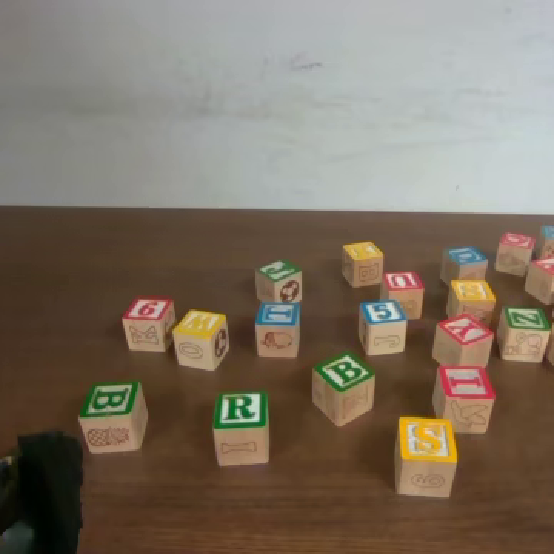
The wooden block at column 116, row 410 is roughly 3.8 centimeters across.
